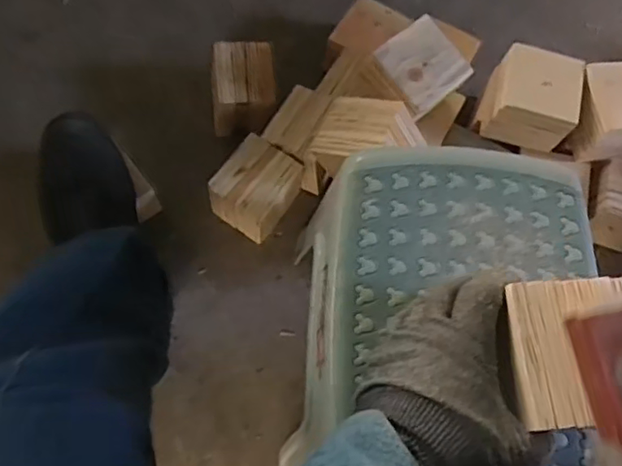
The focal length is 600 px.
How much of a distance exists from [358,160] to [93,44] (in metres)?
0.58

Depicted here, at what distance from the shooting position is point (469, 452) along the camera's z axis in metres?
0.35

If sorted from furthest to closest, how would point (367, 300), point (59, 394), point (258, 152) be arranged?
point (258, 152) > point (367, 300) > point (59, 394)

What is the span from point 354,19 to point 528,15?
33.7 cm

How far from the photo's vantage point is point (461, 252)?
0.50 metres

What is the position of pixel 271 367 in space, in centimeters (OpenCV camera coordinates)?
(-5.1, 17.6, 78.1)

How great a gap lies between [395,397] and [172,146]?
0.59 meters

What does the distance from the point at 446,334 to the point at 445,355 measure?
0.02 meters

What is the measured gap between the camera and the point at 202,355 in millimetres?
784

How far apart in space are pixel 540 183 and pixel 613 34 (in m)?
0.63

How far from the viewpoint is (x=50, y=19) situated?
102.2 cm

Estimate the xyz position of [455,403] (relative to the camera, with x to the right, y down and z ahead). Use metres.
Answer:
(0.086, 0.101, 0.357)

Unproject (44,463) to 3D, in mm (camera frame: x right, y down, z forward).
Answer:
(-124, 108, 276)

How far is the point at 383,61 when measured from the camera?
712 mm

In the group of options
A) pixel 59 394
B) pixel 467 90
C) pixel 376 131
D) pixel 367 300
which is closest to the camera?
pixel 59 394

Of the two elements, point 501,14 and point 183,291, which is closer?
point 183,291

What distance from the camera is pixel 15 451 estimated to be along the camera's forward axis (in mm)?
270

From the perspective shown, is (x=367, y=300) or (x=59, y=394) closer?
(x=59, y=394)

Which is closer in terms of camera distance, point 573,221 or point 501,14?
point 573,221

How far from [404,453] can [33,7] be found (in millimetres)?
1009

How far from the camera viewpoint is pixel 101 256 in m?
0.54

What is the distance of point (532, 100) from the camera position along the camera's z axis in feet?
2.37

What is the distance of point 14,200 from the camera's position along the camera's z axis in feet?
2.90
